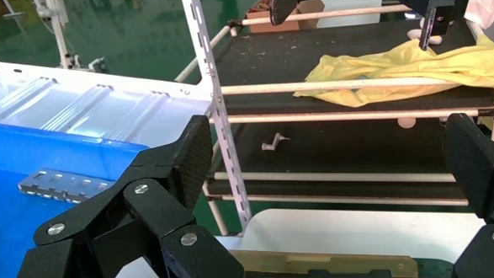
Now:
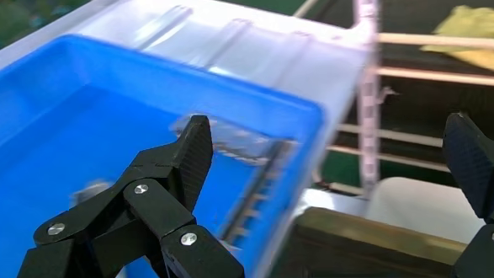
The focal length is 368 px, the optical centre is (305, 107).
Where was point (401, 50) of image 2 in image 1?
[277, 98]
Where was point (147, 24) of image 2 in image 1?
[6, 97]
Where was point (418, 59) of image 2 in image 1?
[290, 104]
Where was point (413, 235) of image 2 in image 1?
[274, 255]
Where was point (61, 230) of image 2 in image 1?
on the gripper
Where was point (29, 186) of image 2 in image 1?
out of view
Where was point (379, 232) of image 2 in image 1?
[246, 258]
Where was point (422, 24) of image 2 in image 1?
[295, 73]
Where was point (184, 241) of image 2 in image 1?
on the gripper
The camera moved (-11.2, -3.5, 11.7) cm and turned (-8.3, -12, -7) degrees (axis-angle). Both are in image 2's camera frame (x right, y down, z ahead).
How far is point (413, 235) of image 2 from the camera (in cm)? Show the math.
In image 1: (274, 255)
Lens distortion: small
Corrected for the turn = (274, 255) rotated by (8.3, 12, 7) degrees = (337, 196)
Parallax in x = 337 - 413 = -76 px
Pixels from centre = 337 - 305 = 32 px
Depth = (focal length * move right - pixels from centre * move ahead) / parallax = (368 * (-11.2) - 32 * 11.7) / (-76) = (-4121.6 - 374.4) / (-76) = -4496 / (-76) = 59.2 cm
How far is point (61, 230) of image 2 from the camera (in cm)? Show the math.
In image 1: it moves with the camera, so can't triangulate
Depth ≈ 9.2 cm
